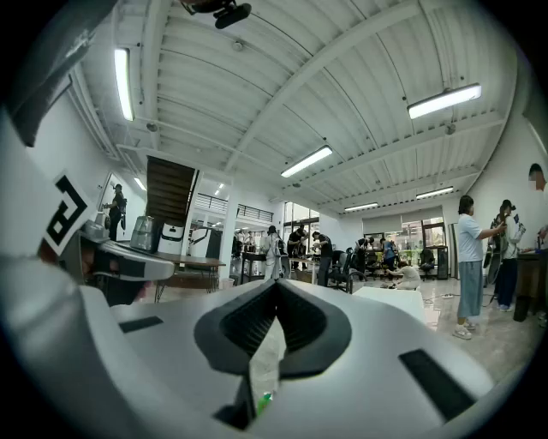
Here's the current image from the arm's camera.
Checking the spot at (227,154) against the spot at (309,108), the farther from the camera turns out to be the spot at (227,154).
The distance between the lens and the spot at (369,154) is 207 centimetres.
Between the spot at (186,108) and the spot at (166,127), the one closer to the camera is the spot at (186,108).
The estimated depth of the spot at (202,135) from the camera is 207 centimetres.
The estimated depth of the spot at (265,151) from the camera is 251 centimetres.
